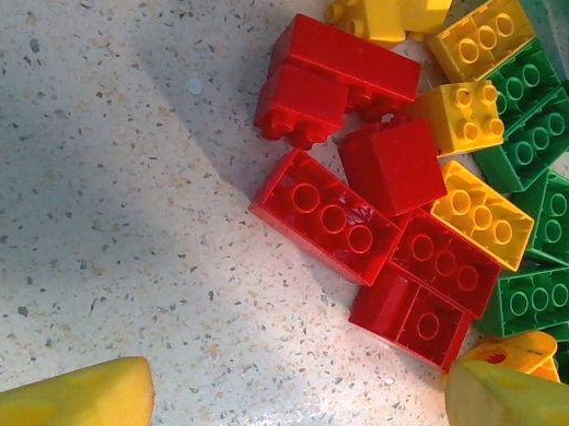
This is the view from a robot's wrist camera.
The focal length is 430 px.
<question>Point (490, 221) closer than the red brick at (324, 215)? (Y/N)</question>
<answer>N</answer>
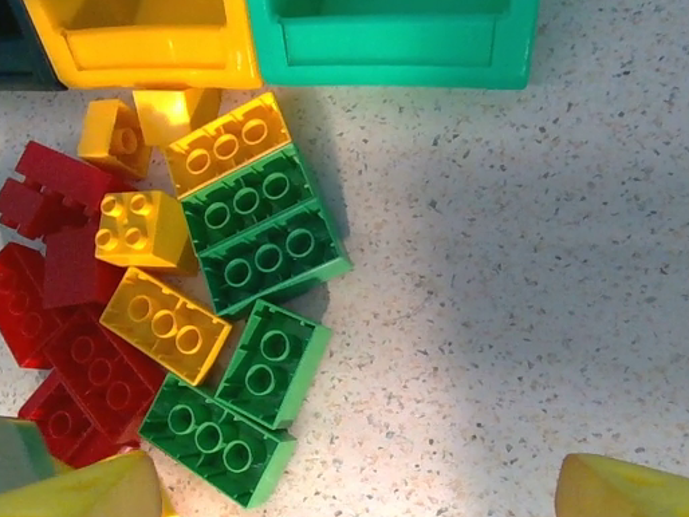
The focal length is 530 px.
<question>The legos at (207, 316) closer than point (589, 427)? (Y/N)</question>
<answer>N</answer>
